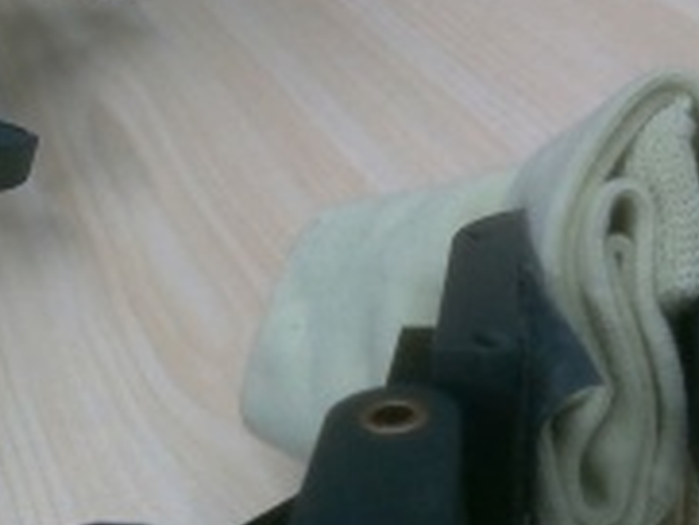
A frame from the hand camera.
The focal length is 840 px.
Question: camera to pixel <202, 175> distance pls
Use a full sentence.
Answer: The depth of pixel <202, 175> is 22.9 centimeters.

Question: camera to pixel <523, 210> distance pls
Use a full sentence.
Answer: The depth of pixel <523, 210> is 9.4 centimeters.

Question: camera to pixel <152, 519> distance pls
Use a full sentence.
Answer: The depth of pixel <152, 519> is 18.5 centimeters.

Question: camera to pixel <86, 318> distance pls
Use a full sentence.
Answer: The depth of pixel <86, 318> is 22.2 centimeters.

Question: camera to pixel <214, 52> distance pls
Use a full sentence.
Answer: The depth of pixel <214, 52> is 25.2 centimeters.

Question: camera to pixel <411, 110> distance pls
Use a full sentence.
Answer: The depth of pixel <411, 110> is 20.7 centimeters.

